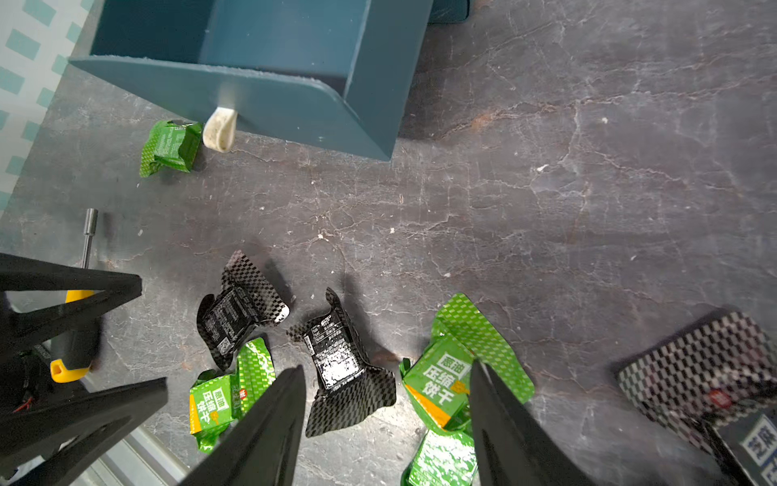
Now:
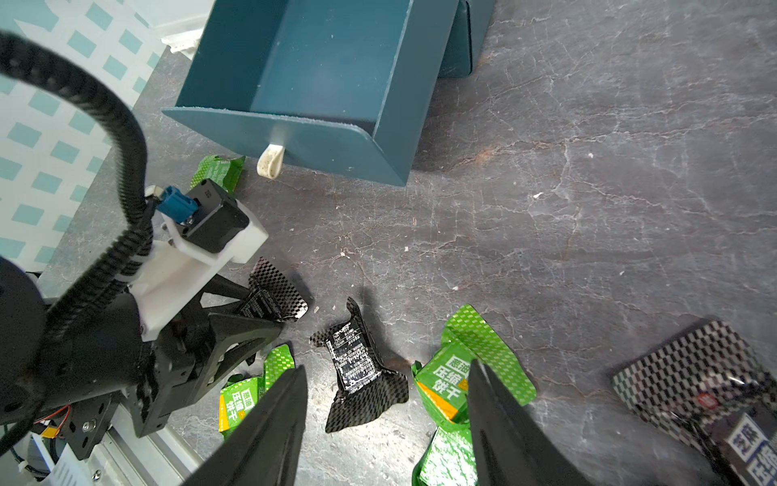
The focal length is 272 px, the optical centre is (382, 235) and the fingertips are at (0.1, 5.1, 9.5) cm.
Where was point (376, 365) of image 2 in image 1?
[359, 362]
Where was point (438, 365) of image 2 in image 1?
[429, 365]
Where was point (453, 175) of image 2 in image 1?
[446, 144]
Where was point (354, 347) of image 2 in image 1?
[335, 342]
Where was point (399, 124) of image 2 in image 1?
[379, 81]
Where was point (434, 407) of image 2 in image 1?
[425, 413]
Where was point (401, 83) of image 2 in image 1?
[379, 27]
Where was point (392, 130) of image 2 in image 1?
[370, 88]
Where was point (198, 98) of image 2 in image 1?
[117, 45]
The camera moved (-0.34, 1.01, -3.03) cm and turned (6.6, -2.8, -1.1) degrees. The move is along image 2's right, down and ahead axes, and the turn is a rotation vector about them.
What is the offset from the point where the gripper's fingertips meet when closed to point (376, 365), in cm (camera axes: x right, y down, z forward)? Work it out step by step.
Same point in image 1: (359, 362)
Lens distortion: small
Corrected for the turn = (359, 362) rotated by (-6.6, 2.8, 1.1) degrees = (368, 402)
Disparity in y = 402 - 365 = 37 px
Pixels from centre = 402 - 235 = 167 px
Depth = (focal length * move down - pixels from centre * move ahead) / disparity = (272 * 1.01 - 167 * (-3.03)) / 37 = (274.72 - (-506.01)) / 37 = 780.73 / 37 = 21.1 cm
Right of the camera ≈ -0.5 cm
Down from the camera ≈ 9.4 cm
Offset = (right, down, depth) - fingertips = (-0.5, 9.4, 21.1) - (0.1, 5.1, 9.5) = (-0.6, 4.3, 11.6) cm
Would closing now pinch that exact spot? no
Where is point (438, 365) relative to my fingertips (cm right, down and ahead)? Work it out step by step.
Same point in image 1: (429, 365)
Lens distortion: small
Corrected for the turn = (429, 365) rotated by (-6.6, 2.8, 1.1) degrees = (443, 409)
Disparity in y = 409 - 365 = 44 px
Pixels from centre = 409 - 235 = 174 px
Depth = (focal length * move down - pixels from centre * move ahead) / disparity = (272 * 1.01 - 174 * (-3.03)) / 44 = (274.72 - (-527.22)) / 44 = 801.94 / 44 = 18.2 cm
Right of the camera ≈ 3.7 cm
Down from the camera ≈ 8.1 cm
Offset = (right, down, depth) - fingertips = (3.7, 8.1, 18.2) - (0.1, 5.1, 9.5) = (3.6, 3.0, 8.7) cm
Would closing now pinch that exact spot? no
